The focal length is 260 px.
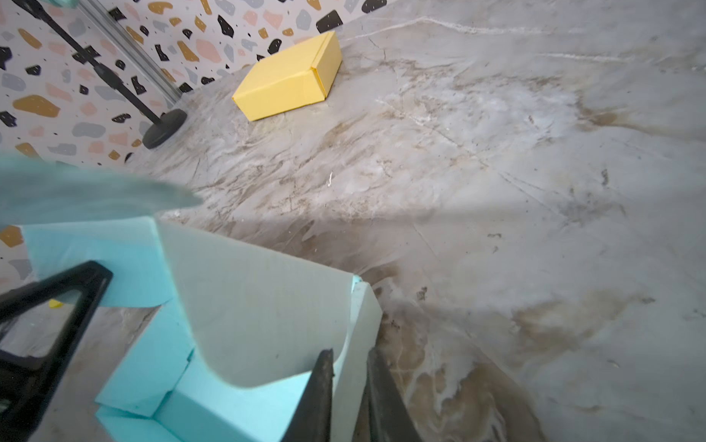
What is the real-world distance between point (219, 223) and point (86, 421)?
0.192 m

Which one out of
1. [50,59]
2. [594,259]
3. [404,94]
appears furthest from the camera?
[50,59]

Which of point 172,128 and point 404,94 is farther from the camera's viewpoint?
point 172,128

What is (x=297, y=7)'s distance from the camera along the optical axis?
522 millimetres

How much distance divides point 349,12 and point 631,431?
2.076 ft

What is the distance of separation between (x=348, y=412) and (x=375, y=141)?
0.707ft

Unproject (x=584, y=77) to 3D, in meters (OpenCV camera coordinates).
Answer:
(0.182, -0.106, 0.202)

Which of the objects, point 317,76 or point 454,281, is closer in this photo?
point 454,281

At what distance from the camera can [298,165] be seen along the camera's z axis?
0.981 ft

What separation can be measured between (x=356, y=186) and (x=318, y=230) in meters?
0.053

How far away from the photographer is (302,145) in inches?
12.54

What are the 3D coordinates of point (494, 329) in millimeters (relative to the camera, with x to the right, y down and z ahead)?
(76, 54, 140)

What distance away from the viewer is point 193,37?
24.37 inches

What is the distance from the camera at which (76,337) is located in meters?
0.145

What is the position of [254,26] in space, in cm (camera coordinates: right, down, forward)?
(-22.2, -41.3, 56.9)

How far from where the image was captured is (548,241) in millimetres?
152

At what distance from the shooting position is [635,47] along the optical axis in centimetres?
19.9

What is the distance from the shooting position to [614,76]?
192 mm

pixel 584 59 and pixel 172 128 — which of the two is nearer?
pixel 584 59

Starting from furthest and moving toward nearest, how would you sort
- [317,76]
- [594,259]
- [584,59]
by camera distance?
1. [317,76]
2. [584,59]
3. [594,259]

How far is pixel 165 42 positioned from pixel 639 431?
3.110 ft

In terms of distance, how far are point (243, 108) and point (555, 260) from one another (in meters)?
0.425

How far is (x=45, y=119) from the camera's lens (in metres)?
0.537
